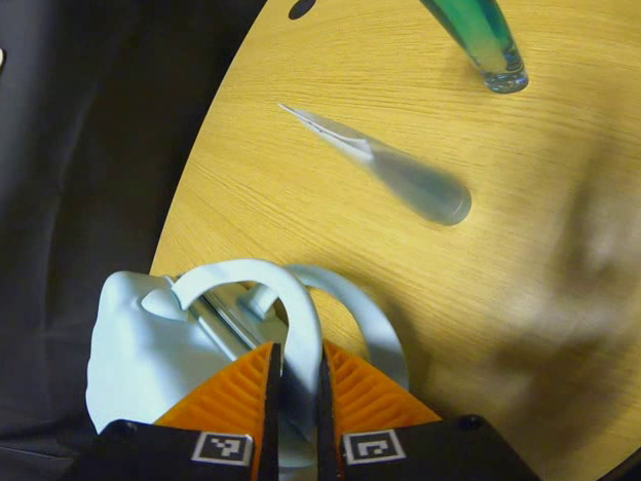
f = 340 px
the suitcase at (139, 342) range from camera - 13.0 centimeters
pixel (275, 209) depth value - 29.0 centimeters
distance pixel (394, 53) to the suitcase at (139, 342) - 29.1 centimeters
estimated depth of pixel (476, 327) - 16.9 centimeters
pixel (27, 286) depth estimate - 36.5 centimeters
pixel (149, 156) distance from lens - 42.8 centimeters
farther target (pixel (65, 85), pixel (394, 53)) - pixel (65, 85)
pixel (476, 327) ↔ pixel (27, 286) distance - 59.6 centimeters
